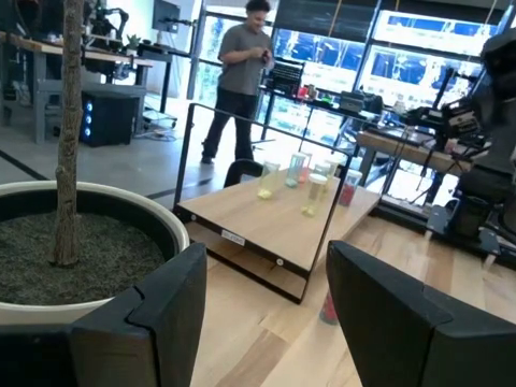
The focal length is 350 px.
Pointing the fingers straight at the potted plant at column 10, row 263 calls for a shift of 12cm to the left and 4cm down.
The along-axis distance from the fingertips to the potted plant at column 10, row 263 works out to 6cm.
